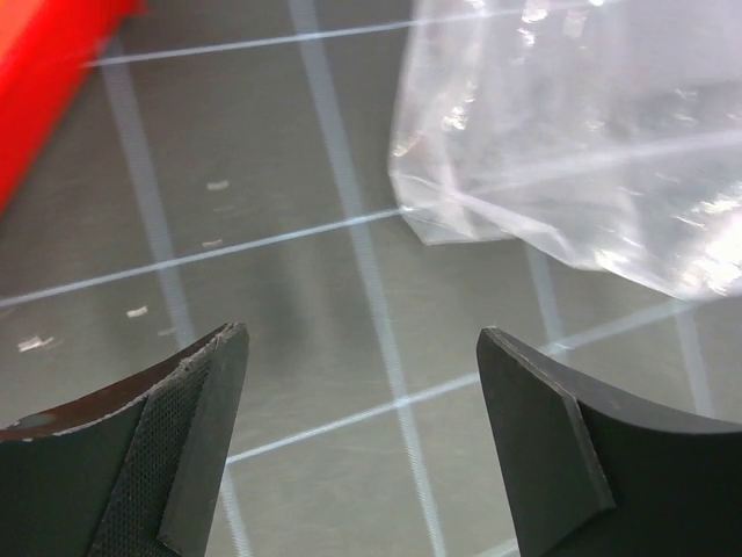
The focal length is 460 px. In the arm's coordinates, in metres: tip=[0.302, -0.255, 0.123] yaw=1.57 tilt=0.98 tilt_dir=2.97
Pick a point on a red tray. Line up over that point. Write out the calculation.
Red tray: at (50, 37)
Spot straight below the gripper: (316, 329)
Error right in the image ≈ -0.113 m
Error up in the image ≈ 0.113 m
Image right, in the arm's axes = (cos(yaw), sin(yaw)) = (cos(1.57), sin(1.57)) = (0.001, 1.000)
Image up, in the arm's axes = (-sin(yaw), cos(yaw)) = (-1.000, 0.001)
Move = error right * image right + error up * image up = -0.113 * (0.001, 1.000) + 0.113 * (-1.000, 0.001) = (-0.113, -0.113) m
Target = tip + move = (0.302, -0.255) + (-0.113, -0.113) = (0.189, -0.368) m
Length of the move = sqrt((-0.113)^2 + (-0.113)^2) = 0.160 m
Lined up to begin with (within 0.02 m)? 0.160 >= 0.02, so no
